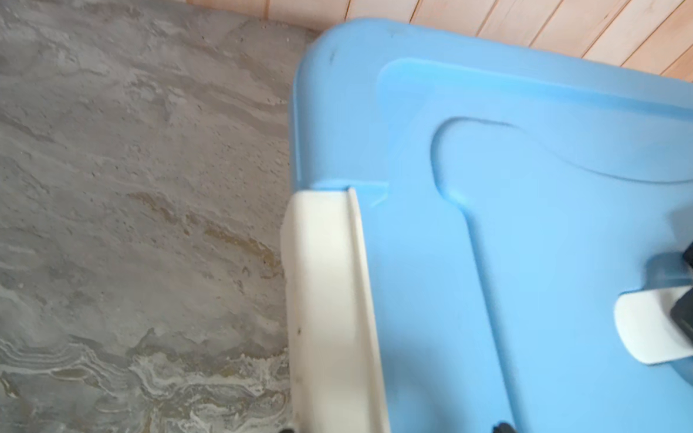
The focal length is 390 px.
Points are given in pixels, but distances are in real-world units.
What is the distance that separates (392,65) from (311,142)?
0.045m

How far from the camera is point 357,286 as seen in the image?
0.105 meters

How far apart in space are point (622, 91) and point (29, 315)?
0.338 m

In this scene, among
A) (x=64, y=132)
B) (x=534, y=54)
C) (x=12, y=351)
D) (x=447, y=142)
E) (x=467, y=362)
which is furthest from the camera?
(x=64, y=132)

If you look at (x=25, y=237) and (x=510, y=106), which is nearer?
(x=510, y=106)

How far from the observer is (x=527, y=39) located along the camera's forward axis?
0.421 metres

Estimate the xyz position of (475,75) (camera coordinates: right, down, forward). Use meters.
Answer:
(0.052, -0.052, 0.153)

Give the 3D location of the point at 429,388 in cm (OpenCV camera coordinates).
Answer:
(2.3, 4.4, 10.4)

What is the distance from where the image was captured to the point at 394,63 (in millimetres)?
142

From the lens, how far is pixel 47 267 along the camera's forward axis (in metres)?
0.259

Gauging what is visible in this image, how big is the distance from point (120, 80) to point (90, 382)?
0.665 ft

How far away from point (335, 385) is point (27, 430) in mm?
219

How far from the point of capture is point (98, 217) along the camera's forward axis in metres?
0.278

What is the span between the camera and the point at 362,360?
0.097 metres

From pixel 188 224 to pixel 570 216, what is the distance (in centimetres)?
24.4

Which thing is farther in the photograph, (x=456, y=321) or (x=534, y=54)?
(x=534, y=54)

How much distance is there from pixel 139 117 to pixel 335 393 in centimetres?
28.6

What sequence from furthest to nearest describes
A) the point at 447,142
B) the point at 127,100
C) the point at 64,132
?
the point at 127,100 > the point at 64,132 > the point at 447,142

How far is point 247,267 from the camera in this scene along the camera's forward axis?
0.287m

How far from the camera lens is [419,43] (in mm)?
149

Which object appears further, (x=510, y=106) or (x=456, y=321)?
(x=510, y=106)

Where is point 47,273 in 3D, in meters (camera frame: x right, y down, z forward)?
(-0.175, 0.032, 0.258)

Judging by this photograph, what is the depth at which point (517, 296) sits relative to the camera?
0.401 feet
